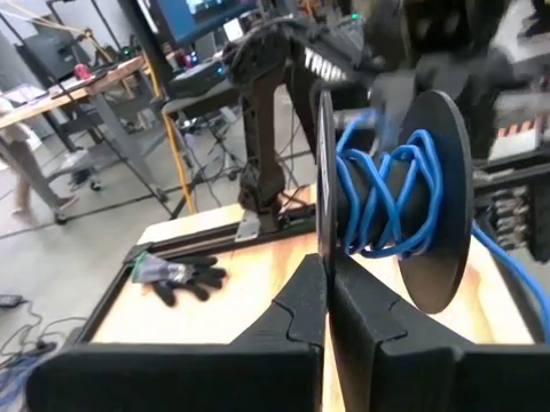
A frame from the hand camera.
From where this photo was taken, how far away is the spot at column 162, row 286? Roughly 0.76 meters.
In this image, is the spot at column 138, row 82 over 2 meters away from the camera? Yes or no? Yes
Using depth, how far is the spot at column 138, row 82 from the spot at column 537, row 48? Close to 3.00 meters.
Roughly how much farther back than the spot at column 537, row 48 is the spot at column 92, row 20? Depth difference is 0.90 meters.
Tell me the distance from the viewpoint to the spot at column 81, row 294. 2.25 meters from the camera.
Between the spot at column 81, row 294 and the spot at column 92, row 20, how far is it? That's roughly 2.60 meters.
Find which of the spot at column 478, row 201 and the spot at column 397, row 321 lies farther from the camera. The spot at column 478, row 201.
